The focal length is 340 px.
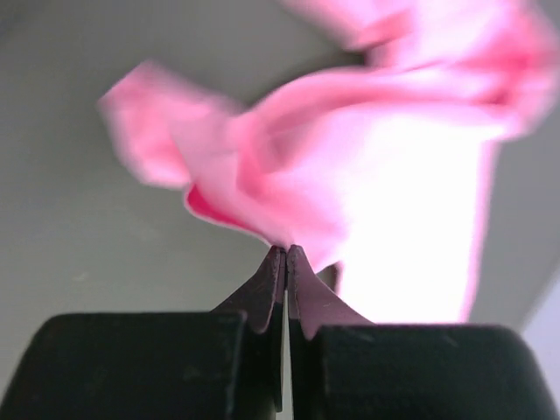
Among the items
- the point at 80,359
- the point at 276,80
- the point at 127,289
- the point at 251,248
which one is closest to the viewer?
the point at 80,359

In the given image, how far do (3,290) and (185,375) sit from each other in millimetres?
222

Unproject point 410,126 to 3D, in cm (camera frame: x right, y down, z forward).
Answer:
(9.1, -6.1, 24.5)

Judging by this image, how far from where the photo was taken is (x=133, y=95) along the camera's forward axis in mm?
192

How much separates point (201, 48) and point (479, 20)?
0.195 metres

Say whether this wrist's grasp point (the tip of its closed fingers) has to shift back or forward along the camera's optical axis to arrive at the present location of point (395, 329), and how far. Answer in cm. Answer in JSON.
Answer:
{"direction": "back", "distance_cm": 11.6}

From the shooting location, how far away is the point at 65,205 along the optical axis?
0.649 feet

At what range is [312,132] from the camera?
8.69 inches

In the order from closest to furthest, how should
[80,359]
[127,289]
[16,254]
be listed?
[80,359]
[16,254]
[127,289]

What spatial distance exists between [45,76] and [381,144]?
0.678ft

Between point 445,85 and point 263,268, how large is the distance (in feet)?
0.698

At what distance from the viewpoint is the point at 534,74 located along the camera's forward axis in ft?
0.847

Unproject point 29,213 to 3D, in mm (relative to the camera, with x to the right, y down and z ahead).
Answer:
(-143, 1, 189)

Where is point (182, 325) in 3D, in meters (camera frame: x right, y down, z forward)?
(-0.010, 0.011, 0.034)

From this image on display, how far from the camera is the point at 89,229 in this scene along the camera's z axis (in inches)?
8.20

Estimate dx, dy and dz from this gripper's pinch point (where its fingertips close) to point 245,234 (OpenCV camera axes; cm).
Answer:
(-3.2, 0.0, 12.4)

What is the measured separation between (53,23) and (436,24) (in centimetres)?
23.2

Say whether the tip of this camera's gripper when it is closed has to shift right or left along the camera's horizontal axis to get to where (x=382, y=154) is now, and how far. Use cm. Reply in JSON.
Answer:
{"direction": "right", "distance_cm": 7.0}

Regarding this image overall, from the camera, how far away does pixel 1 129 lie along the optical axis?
0.569 ft

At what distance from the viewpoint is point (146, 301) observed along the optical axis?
24.0 centimetres

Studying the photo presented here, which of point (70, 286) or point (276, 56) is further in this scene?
point (276, 56)

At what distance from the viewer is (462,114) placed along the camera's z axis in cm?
25.8

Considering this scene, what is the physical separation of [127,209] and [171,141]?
2.20 inches

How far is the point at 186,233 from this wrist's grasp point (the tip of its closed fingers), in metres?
0.119

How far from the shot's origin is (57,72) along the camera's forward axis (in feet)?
0.594

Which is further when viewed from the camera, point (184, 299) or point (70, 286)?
point (184, 299)
